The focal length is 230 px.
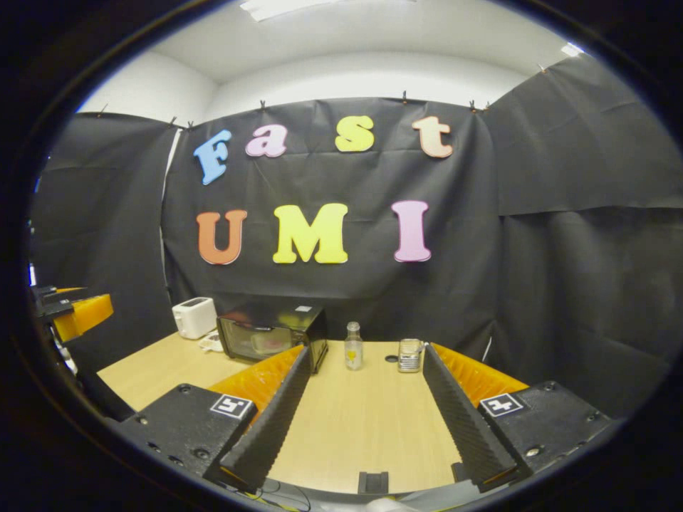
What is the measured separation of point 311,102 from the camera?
1030mm

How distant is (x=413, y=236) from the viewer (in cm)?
96.4

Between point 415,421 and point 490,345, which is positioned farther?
point 490,345

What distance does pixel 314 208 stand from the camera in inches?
40.91

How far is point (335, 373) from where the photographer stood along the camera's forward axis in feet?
2.113

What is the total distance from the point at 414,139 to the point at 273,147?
2.378 feet

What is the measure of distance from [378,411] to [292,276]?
2.484 feet

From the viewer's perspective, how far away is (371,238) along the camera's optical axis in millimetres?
999

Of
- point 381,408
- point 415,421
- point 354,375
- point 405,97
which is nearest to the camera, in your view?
point 415,421

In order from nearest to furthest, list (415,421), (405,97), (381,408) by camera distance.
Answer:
(415,421) < (381,408) < (405,97)

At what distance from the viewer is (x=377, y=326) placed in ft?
3.264

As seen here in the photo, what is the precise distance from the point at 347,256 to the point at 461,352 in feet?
2.603

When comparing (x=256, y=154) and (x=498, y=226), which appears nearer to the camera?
(x=498, y=226)

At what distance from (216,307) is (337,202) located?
2.880 feet

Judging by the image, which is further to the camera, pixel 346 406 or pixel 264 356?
pixel 264 356

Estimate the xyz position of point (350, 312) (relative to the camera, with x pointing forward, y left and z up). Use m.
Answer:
(1.011, -0.039, -0.294)

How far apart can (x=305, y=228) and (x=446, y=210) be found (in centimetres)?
65.1

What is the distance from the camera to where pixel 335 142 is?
1030mm

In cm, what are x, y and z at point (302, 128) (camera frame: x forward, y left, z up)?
(104.2, 22.8, 77.6)

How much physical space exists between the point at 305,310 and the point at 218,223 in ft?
2.305

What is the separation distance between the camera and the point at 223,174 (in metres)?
1.032

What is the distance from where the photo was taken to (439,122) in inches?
37.34

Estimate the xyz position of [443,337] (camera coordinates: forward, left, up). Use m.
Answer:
(0.951, -0.481, -0.442)
